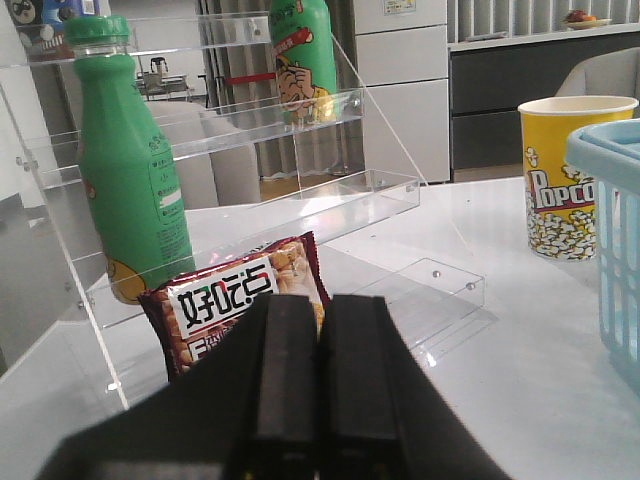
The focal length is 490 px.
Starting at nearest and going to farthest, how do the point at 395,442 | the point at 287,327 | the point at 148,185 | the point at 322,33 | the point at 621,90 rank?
the point at 395,442, the point at 287,327, the point at 148,185, the point at 322,33, the point at 621,90

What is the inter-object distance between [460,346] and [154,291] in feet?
0.898

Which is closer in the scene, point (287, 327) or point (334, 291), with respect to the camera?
point (287, 327)

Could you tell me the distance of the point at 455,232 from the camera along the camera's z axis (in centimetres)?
70.6

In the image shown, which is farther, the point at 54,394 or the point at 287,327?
the point at 54,394

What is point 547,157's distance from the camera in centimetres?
54.7

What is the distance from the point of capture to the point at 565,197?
55.2 cm

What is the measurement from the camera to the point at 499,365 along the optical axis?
417mm

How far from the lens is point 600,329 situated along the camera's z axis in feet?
1.346

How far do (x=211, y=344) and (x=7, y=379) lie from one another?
0.890 ft

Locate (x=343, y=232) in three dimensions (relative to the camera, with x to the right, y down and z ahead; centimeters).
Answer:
(2.2, 1.5, 48.1)

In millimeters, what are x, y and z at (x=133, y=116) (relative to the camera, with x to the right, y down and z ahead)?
(-132, -71, 347)

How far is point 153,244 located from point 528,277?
1.338 feet

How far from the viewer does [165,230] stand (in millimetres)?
368

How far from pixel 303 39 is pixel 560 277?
37.9 centimetres

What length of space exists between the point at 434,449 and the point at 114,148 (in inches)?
12.89

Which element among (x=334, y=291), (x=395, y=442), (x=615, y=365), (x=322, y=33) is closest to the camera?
(x=395, y=442)

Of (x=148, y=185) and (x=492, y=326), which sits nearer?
(x=148, y=185)

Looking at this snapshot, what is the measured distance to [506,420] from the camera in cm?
35.8

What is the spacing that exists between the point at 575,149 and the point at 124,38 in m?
0.324

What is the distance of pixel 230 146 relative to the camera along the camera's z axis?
0.477 meters

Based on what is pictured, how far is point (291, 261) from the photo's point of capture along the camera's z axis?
0.392 meters

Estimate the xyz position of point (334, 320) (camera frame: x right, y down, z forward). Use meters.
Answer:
(0.003, 0.021, 0.099)
